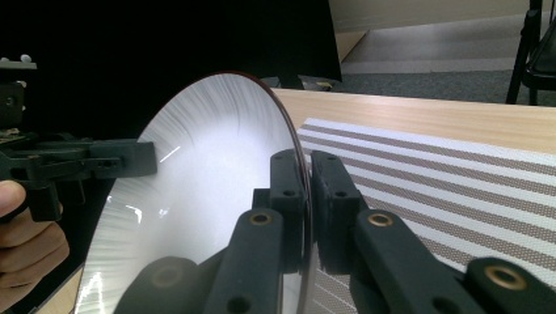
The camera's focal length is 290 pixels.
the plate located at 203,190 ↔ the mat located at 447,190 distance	0.24 meters
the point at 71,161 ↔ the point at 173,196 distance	0.07 meters
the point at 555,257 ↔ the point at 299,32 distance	1.35 meters
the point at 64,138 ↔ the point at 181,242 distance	0.13 meters
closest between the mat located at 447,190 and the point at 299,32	The mat located at 447,190
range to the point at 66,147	0.21 meters
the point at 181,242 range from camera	0.19 meters
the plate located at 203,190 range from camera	0.19 meters
